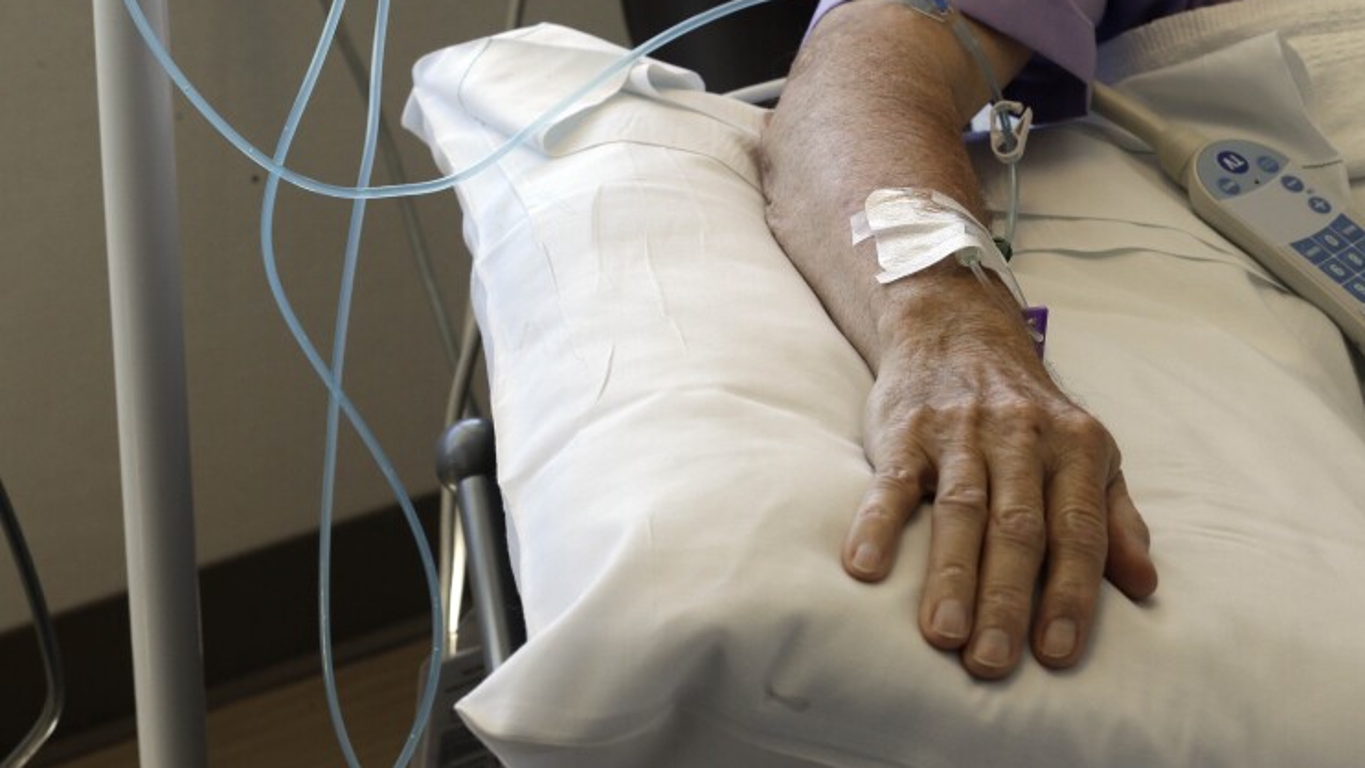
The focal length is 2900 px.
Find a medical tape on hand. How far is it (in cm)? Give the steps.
Pixel: (926, 236)
Endpoints: (855, 214), (1007, 261)
Size in the image = √((1007 − 855)² + (261 − 214)²) = 159 px
Physical size ≈ 7.1 cm
Depth = focal length × physical size / size in the image = 2900 × 7.1 / 159 = 129.5 cm
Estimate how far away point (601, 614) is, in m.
1.046
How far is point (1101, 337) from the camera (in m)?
1.304
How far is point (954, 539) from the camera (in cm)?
111.2
